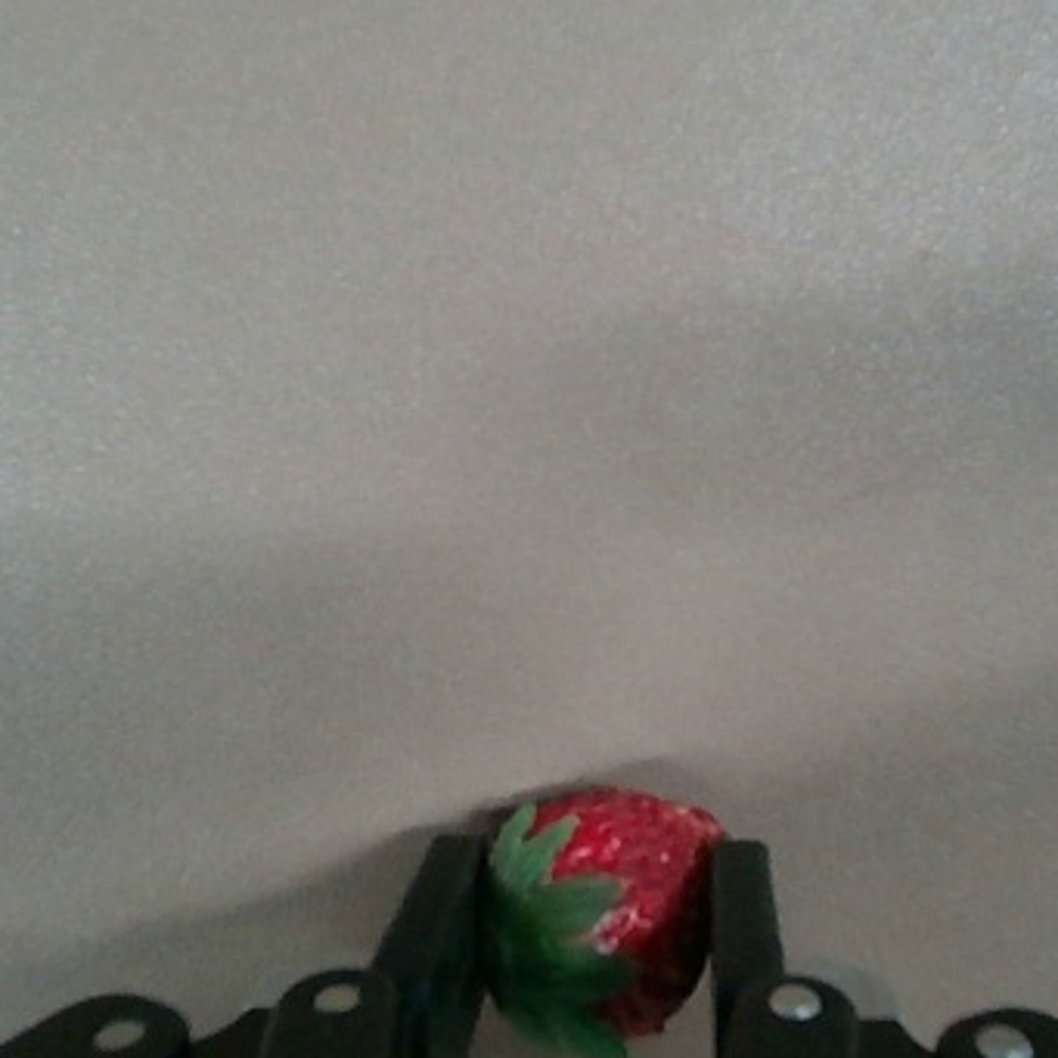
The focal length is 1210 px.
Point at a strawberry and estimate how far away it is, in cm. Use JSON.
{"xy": [603, 910], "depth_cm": 14.2}
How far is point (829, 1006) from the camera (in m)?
0.118
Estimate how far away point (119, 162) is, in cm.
14.8
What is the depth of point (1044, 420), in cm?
16.7
